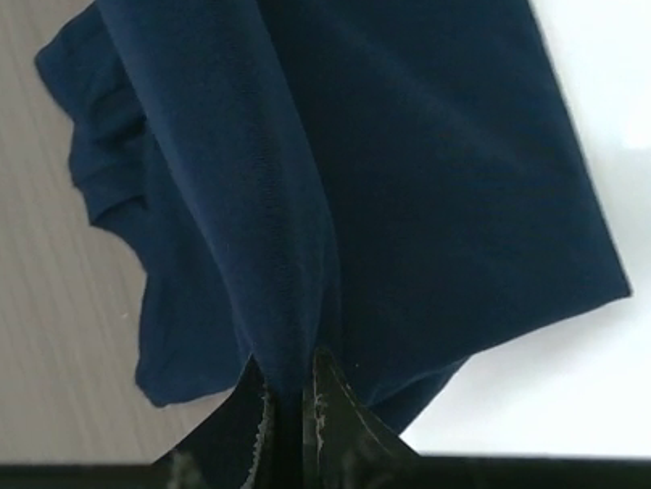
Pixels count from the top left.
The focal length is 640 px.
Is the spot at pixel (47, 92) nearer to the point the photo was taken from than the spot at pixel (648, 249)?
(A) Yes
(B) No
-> B
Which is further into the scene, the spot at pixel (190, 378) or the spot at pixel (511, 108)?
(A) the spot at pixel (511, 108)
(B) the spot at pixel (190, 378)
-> B
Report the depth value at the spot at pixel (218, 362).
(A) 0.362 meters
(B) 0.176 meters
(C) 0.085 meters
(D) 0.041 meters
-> A
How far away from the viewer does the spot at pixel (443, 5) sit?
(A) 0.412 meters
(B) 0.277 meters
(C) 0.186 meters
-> B
